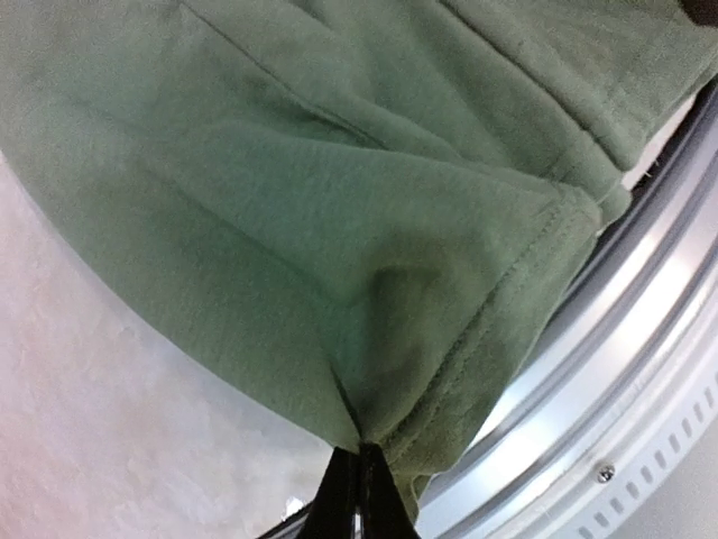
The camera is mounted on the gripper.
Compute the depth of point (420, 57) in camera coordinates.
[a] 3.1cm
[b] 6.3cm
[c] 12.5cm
[c]
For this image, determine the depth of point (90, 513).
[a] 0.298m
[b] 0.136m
[b]
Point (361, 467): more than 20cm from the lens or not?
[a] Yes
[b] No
[b]
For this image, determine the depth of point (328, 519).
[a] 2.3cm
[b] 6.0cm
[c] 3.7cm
[b]
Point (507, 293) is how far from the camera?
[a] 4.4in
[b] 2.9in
[a]
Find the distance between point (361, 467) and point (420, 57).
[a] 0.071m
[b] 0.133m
[b]
